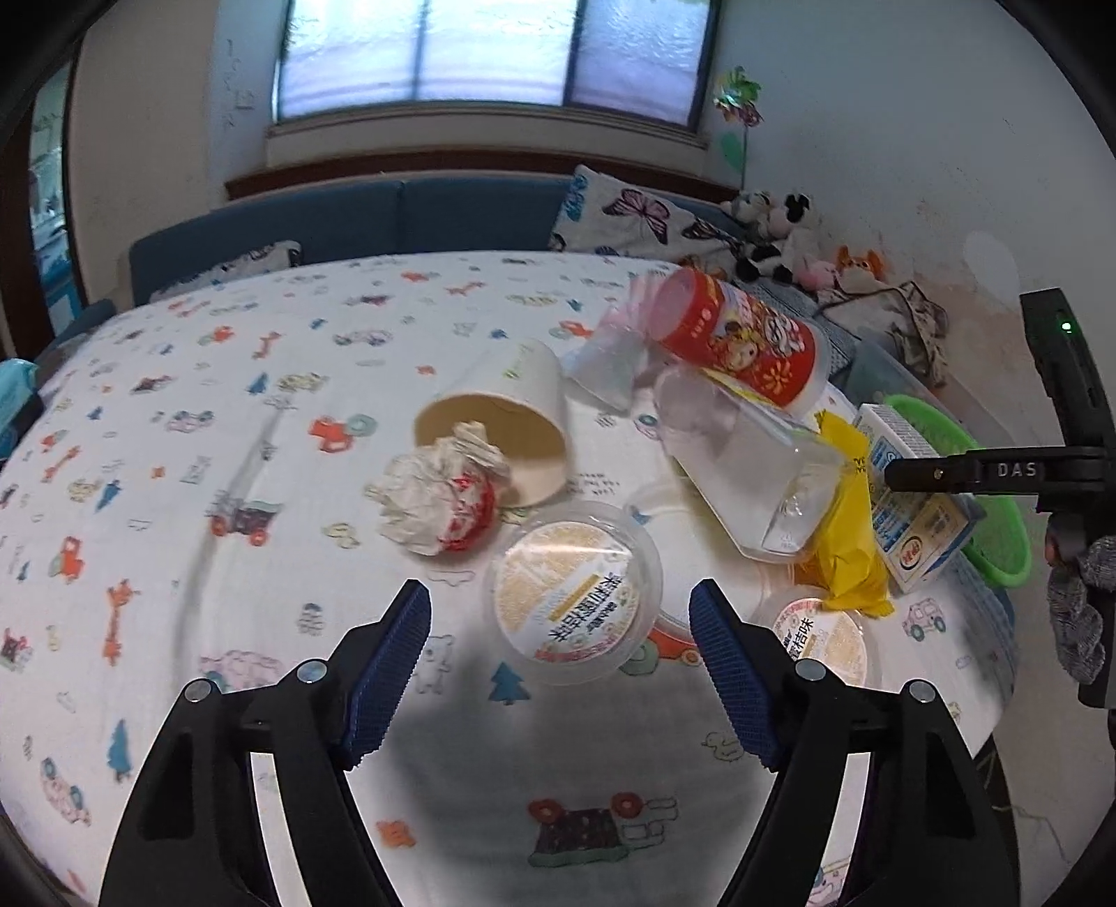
<question>Moving the yellow wrapper at pixel (850, 568) the least distance sideways to touch a side border, which border, right or left, would it touch?</question>
<answer>right</answer>
<question>If the photo were a map with north at the top, would the yellow wrapper at pixel (850, 568) be south of the paper cup at pixel (513, 391)?</question>
<answer>yes</answer>
<question>Pushing the round plastic cup at pixel (575, 584) away from the yellow wrapper at pixel (850, 568): right or left, camera view?</question>
<answer>left</answer>
<question>If someone viewed this photo upside down, would the paper cup at pixel (513, 391) look higher than the round plastic cup at pixel (575, 584) to them?</question>
<answer>no</answer>
